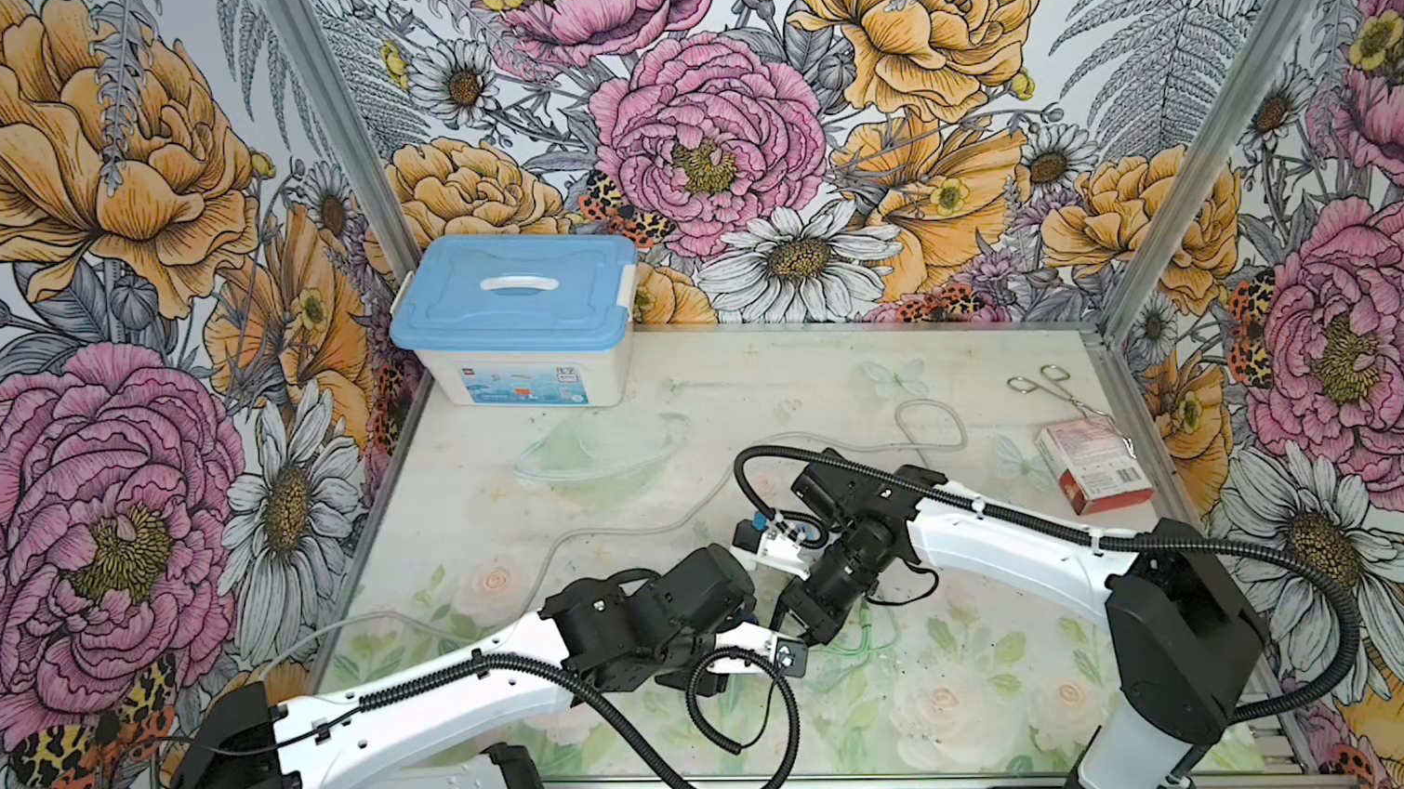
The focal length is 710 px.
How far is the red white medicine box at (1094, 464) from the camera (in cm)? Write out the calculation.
True span: about 13.9 cm
Edges: (1073, 421), (1116, 507)
Span in pixels = sqrt((1116 - 1073)^2 + (507 - 421)^2) = 96 px
Distance = focal length * true span / span in pixels = 710 * 13.9 / 96 = 102.8 cm
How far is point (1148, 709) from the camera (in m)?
0.492
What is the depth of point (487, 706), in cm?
48.0
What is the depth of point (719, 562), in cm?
59.4
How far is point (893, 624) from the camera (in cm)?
90.4
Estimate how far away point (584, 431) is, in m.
1.100
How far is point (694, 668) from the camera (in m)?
0.650
